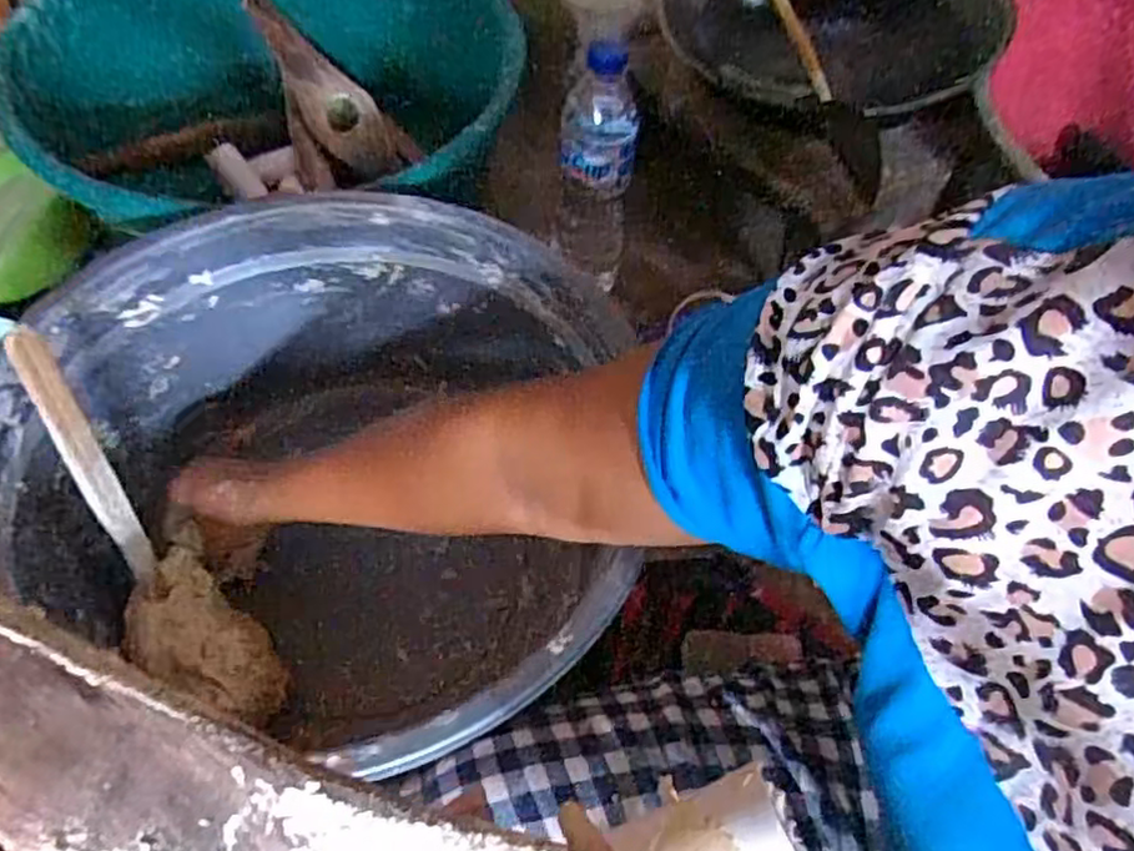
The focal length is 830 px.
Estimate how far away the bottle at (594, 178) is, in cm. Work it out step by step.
Edges: (616, 36), (583, 269)
Physical span ~ 20.3 cm
Span in pixels = sqrt((616 - 583)**2 + (269 - 36)**2) = 235 px
Depth = focal length * physical span / span in pixels = 830 * 20.3 / 235 = 71.7 cm
